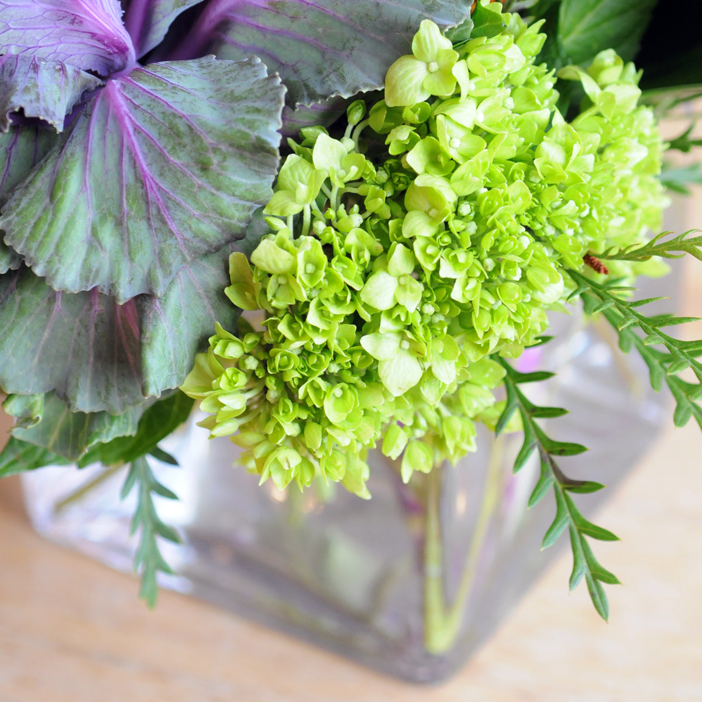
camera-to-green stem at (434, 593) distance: 32.5 centimetres
